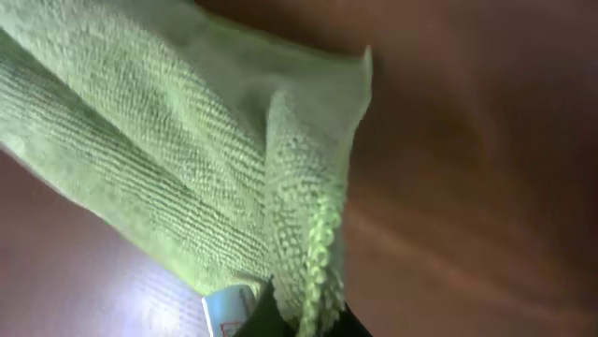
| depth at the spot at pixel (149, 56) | 19.3 cm. |
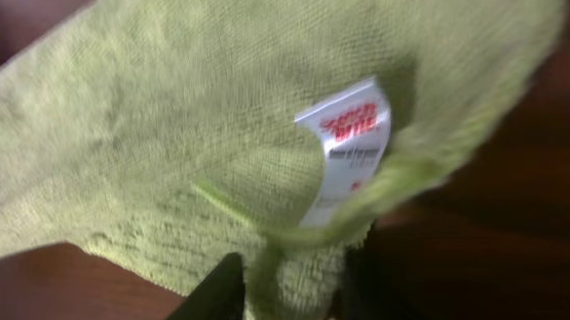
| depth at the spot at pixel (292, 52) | 9.8 cm. |
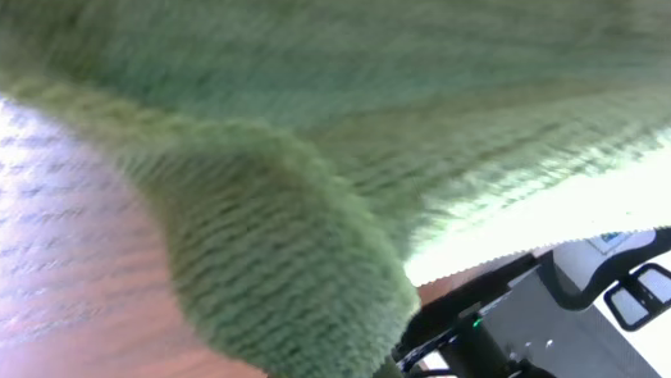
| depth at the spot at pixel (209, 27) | 6.4 cm. |
